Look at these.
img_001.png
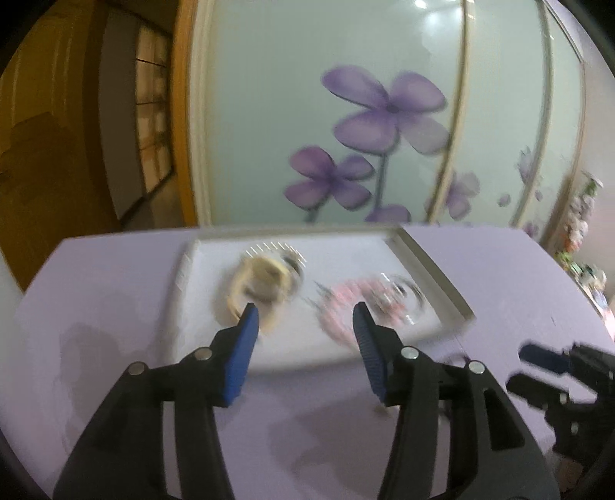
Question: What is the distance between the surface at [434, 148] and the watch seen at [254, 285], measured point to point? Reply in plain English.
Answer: I get 0.754 metres.

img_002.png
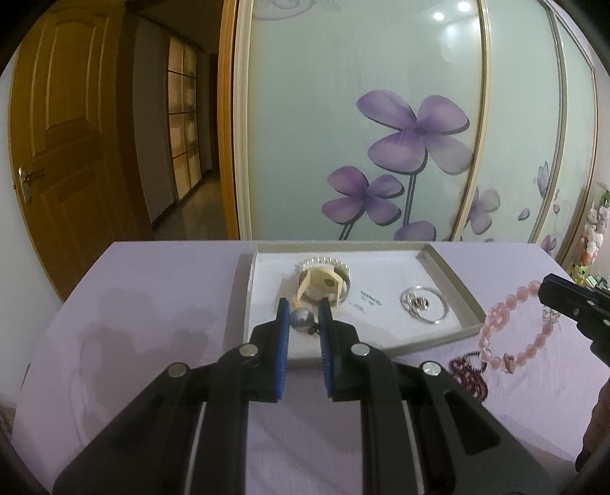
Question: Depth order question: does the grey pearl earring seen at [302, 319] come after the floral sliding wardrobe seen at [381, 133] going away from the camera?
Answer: No.

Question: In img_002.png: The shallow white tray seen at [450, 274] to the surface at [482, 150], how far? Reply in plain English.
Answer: 0.664 metres

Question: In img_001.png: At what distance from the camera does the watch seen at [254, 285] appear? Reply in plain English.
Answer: Close to 0.252 metres.

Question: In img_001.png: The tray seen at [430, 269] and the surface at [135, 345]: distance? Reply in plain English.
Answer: About 0.352 metres.

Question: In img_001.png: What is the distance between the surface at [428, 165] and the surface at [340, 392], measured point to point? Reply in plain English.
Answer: Around 0.783 metres.

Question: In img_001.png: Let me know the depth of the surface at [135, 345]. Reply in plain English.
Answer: About 0.170 metres.

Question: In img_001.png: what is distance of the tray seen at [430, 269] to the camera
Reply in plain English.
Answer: I'd estimate 0.278 metres.

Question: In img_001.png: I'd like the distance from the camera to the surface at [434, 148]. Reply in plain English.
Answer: 0.669 metres.

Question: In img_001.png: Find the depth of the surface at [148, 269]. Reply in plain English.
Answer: Approximately 0.257 metres.

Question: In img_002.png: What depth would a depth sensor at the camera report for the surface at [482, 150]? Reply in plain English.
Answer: Its depth is about 0.621 metres.

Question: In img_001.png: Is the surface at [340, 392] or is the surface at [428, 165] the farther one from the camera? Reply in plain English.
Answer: The surface at [428, 165] is further away.

